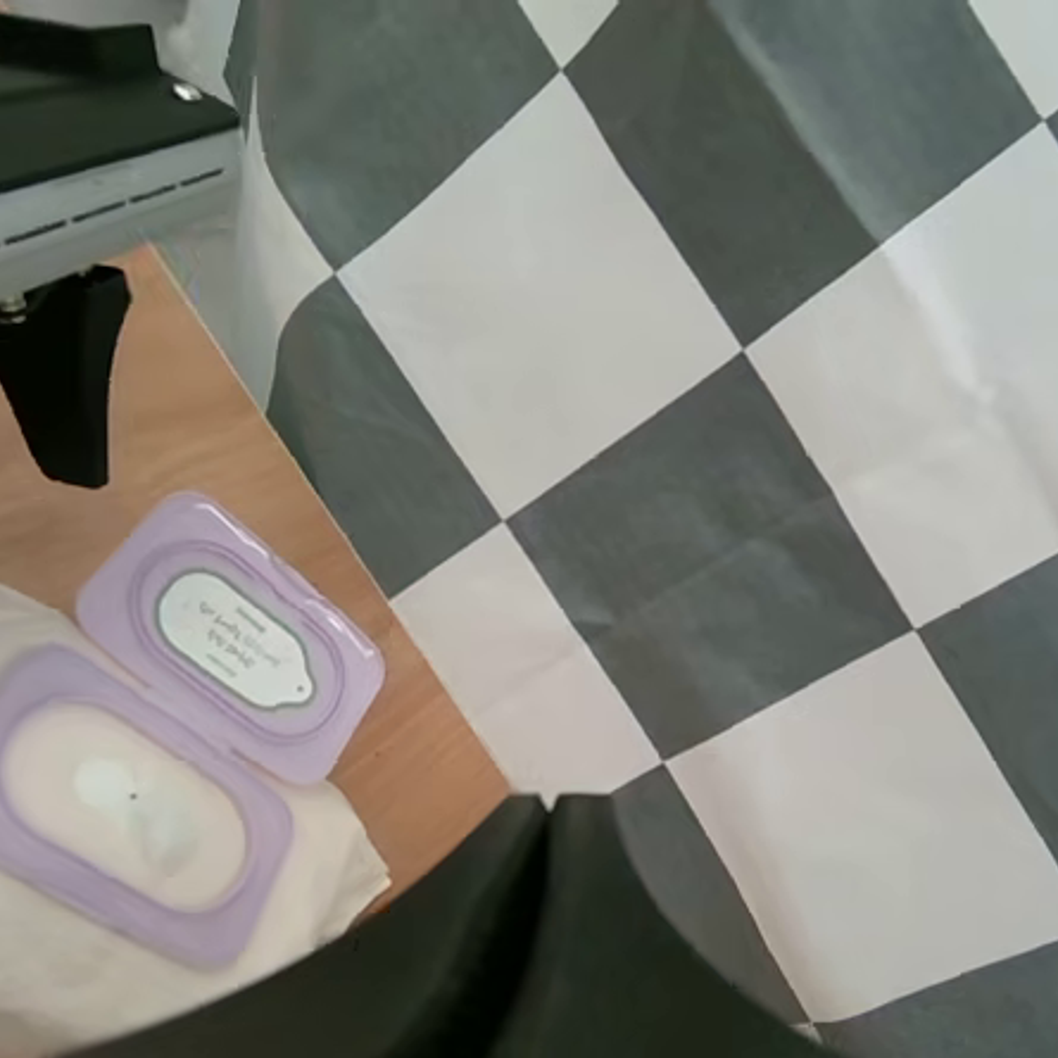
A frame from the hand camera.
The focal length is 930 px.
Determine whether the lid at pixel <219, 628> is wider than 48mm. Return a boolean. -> True
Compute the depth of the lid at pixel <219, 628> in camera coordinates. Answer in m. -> It's 0.338m away.
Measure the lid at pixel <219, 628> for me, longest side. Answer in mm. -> That's around 109mm.
